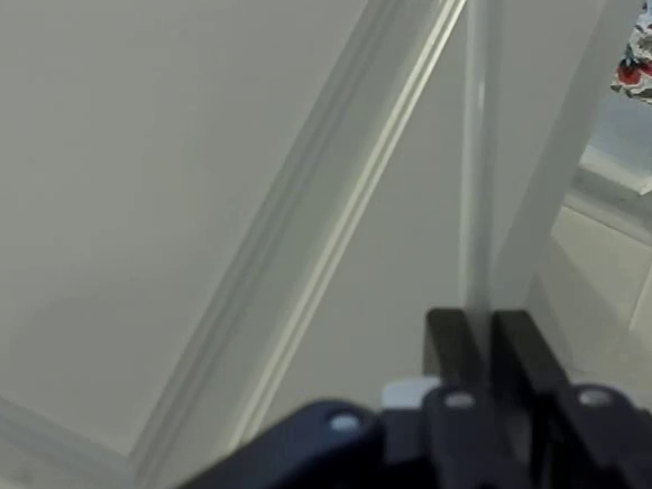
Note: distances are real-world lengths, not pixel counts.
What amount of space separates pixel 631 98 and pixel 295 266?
417mm

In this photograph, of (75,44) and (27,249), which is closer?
(27,249)

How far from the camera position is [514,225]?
27.3cm

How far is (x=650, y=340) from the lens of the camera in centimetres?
59.9

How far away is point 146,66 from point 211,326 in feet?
0.301

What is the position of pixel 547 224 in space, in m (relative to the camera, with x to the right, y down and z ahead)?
(0.076, -0.007, 0.281)

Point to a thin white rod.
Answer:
[481,94]

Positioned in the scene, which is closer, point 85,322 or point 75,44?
point 85,322

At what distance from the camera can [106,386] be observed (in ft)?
0.815

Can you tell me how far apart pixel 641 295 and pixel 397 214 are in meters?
0.399

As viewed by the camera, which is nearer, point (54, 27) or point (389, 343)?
point (389, 343)

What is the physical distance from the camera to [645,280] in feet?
2.006

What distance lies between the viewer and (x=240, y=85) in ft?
0.921

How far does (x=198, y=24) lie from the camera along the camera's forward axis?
286 mm

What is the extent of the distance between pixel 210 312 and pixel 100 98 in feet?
0.267

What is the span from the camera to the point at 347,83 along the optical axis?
0.934ft

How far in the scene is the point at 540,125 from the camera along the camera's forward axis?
0.285 m

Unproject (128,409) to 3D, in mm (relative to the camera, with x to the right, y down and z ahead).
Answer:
(-59, 50, 247)
